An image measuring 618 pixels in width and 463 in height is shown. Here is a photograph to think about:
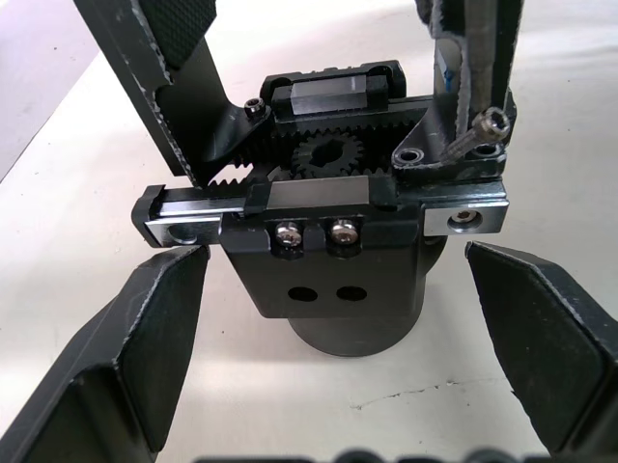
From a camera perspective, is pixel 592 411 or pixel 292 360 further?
pixel 292 360

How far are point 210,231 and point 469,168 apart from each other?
5.4 centimetres

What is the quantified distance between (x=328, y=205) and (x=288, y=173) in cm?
3.1

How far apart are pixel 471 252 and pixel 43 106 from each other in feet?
0.99

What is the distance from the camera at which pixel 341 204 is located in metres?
0.07

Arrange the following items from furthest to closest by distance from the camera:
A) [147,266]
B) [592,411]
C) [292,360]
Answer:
[292,360] → [147,266] → [592,411]

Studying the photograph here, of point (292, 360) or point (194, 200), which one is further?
point (292, 360)

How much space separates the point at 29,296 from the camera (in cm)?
15.2

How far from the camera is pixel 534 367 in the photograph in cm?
7.2

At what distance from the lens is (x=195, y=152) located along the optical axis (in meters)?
0.08

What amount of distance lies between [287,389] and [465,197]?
7.3cm

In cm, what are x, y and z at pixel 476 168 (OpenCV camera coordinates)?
(3.0, -1.2, 6.9)

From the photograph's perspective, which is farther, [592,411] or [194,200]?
[194,200]

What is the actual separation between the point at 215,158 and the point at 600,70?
0.18 meters

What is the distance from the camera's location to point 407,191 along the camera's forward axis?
7.3 cm

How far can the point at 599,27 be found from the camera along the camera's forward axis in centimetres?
18.5

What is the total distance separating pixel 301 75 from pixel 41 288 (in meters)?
0.14

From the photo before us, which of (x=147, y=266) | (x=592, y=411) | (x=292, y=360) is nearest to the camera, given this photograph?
(x=592, y=411)

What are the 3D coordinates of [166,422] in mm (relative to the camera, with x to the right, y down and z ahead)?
(-27, 36, 72)

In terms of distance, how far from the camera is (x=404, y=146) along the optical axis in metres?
0.07

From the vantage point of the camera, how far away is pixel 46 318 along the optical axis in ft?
0.47

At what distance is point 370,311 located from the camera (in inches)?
3.23

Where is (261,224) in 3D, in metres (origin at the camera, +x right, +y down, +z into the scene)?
(-0.009, -0.002, 0.069)
